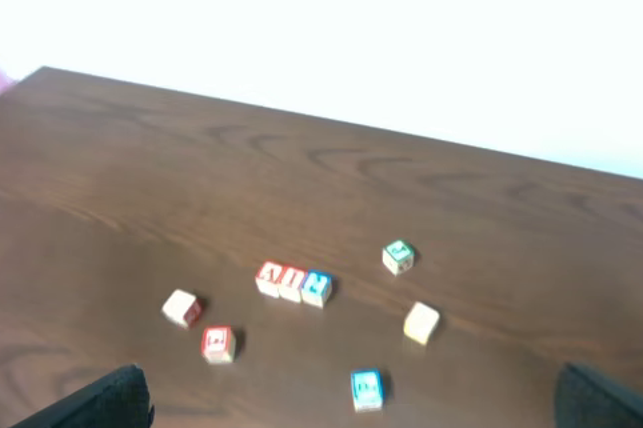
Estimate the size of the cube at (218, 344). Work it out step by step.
Physical size ≈ 4.2 cm
Opposite edges: (218, 327), (218, 363)
Apparent size = 363 - 327 = 36 px
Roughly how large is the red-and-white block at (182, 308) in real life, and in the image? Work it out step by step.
Physical size ≈ 3.9 cm
Opposite edges: (172, 321), (193, 295)
Apparent size = √((193 - 172)² + (321 - 295)²) = 33 px
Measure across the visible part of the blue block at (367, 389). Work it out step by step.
Physical size ≈ 4.2 cm
Opposite edges: (366, 369), (369, 409)
Apparent size = √((369 - 366)² + (409 - 369)²) = 40 px
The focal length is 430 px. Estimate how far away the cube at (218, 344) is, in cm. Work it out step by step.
Depth = focal length · physical size / apparent size = 430 · 4.2 / 36 = 50.2 cm
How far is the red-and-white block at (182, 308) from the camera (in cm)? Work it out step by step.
Depth = focal length · physical size / apparent size = 430 · 3.9 / 33 = 50.8 cm
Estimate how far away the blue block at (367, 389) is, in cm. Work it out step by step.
Depth = focal length · physical size / apparent size = 430 · 4.2 / 40 = 45.1 cm
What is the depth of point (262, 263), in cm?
60.3
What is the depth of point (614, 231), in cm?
61.4
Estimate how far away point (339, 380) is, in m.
0.495
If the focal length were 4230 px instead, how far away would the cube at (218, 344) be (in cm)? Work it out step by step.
Depth = focal length · physical size / apparent size = 4230 · 4.2 / 36 = 493.5 cm
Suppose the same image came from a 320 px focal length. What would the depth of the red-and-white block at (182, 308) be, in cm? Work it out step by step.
Depth = focal length · physical size / apparent size = 320 · 3.9 / 33 = 37.8 cm
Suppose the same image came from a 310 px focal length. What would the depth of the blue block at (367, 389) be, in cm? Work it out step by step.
Depth = focal length · physical size / apparent size = 310 · 4.2 / 40 = 32.5 cm
